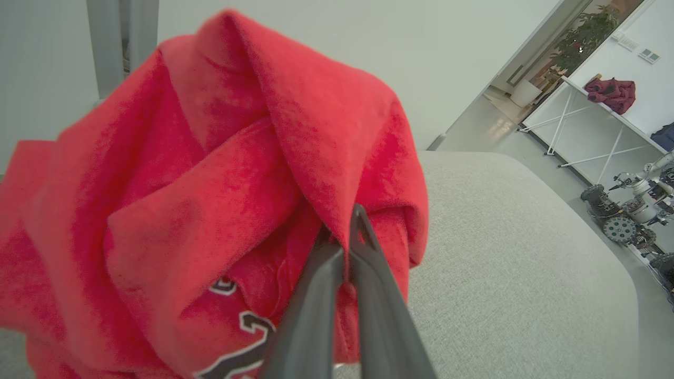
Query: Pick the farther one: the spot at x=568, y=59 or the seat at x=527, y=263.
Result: spot at x=568, y=59
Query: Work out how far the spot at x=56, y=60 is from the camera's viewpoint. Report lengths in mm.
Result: 341
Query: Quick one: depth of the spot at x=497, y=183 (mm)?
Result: 559
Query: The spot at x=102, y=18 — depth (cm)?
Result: 33.4
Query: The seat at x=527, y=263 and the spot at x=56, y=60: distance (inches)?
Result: 29.2
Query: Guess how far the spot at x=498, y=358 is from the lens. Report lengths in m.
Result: 0.239
